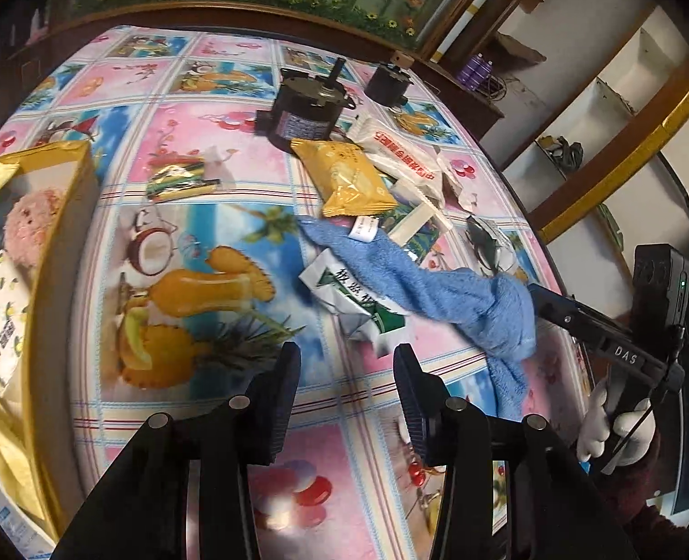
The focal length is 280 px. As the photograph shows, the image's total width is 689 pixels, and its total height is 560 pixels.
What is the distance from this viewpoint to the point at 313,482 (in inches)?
4.52

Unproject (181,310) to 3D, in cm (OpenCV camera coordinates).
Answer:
(-8.7, 1.6, 13.0)

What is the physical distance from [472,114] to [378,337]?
64.22 inches

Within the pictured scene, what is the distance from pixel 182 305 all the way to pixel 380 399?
0.406 ft

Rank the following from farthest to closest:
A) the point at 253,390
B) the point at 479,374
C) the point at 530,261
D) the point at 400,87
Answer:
the point at 400,87 → the point at 530,261 → the point at 479,374 → the point at 253,390

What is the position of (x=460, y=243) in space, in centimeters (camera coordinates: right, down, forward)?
(11.7, -3.8, 26.5)

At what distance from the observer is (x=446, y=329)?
0.201m

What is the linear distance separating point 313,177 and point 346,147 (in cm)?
3.6

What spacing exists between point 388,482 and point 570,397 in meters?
0.272

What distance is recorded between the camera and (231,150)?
0.198 metres

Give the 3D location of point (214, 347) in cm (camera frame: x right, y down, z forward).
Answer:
(-6.6, 3.4, 13.0)

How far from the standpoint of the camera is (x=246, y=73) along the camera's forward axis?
27.7 cm

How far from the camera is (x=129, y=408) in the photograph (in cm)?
9.4

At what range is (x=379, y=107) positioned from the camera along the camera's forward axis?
36.6cm

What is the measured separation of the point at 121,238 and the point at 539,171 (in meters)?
1.558

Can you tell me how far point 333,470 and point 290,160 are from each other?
8.87 inches

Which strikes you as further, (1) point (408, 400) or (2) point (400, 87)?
(2) point (400, 87)

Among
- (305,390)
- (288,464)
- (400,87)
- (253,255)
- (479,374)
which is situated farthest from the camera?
(400,87)

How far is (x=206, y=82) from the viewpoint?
0.237 m

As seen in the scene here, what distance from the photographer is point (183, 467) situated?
5.9cm

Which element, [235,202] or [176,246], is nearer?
[176,246]

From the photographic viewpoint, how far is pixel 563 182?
981 millimetres

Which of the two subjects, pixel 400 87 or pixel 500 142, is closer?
pixel 400 87
